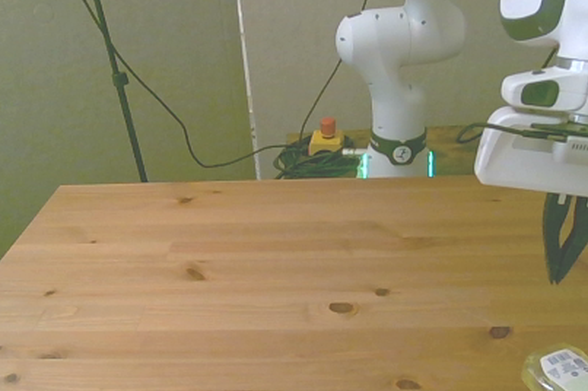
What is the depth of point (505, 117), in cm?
53.0
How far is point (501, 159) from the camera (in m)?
0.55
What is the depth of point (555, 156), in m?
0.54
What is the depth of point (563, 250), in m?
0.58
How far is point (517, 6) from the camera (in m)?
0.55
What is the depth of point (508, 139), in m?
0.54
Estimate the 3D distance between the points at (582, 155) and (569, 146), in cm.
1.4
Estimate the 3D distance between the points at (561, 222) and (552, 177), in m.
0.05
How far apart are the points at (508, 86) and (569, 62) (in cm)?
5.4
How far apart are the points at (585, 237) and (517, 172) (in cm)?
9.6
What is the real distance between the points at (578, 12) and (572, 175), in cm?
14.5
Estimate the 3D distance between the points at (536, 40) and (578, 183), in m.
0.14
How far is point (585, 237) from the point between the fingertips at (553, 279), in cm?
5.8
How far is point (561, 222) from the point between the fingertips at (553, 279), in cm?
6.7
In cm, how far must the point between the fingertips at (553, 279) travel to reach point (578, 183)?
11.0
